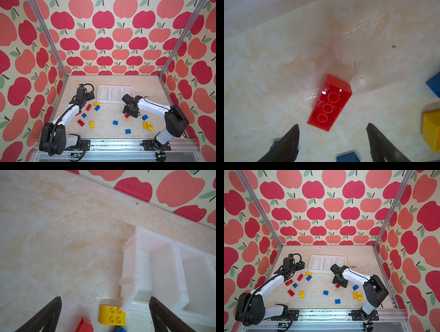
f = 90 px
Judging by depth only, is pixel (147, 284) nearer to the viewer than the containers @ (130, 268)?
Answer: no
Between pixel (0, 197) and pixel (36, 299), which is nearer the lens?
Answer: pixel (36, 299)
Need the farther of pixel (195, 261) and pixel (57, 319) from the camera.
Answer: pixel (195, 261)
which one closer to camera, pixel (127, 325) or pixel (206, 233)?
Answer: pixel (127, 325)
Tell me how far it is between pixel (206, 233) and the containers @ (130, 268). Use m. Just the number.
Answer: 0.548
